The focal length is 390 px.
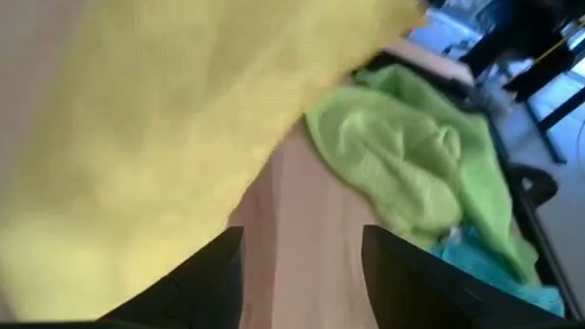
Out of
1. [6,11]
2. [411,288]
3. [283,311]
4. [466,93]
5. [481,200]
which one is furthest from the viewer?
[466,93]

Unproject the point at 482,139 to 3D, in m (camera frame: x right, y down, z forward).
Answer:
(0.235, -0.030, 0.491)

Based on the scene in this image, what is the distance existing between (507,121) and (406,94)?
278.0 centimetres

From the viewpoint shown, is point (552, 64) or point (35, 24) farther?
point (552, 64)

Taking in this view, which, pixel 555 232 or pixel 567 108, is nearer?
pixel 555 232

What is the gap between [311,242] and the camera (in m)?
0.334

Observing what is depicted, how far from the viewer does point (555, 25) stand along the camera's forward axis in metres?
2.264

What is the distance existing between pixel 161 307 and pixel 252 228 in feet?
0.849

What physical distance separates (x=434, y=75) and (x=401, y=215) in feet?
1.071

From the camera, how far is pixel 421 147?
1.460 feet

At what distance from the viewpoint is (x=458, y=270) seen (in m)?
0.078

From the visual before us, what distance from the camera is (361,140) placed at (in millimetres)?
433

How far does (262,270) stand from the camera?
11.71 inches

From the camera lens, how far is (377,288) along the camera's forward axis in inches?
3.66

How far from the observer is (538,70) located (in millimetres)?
2818

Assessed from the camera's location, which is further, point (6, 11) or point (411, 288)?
point (6, 11)

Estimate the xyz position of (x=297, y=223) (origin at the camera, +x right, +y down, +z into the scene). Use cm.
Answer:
(0.4, 5.3, 34.0)

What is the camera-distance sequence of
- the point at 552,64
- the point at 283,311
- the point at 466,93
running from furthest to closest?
the point at 552,64, the point at 466,93, the point at 283,311

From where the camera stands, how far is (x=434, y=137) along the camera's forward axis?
1.474 ft

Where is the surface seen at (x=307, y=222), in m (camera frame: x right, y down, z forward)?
(0.013, 0.053, 0.347)

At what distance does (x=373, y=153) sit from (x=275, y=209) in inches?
5.54

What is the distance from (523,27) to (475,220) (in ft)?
8.154

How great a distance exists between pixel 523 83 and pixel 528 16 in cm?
72.0
